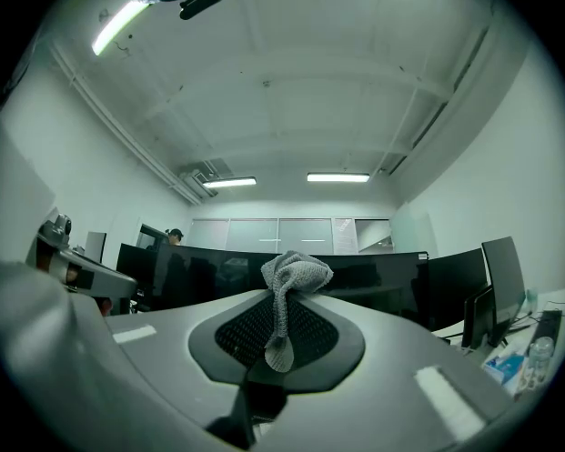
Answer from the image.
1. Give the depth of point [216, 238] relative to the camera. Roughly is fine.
3.0 m
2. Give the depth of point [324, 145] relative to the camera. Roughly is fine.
2.3 m
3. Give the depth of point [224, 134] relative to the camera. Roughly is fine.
2.3 m
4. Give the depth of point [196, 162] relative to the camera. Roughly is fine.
2.9 m
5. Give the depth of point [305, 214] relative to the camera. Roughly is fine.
3.0 m
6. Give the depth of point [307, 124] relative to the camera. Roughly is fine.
2.1 m
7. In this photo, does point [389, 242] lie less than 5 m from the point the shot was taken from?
yes
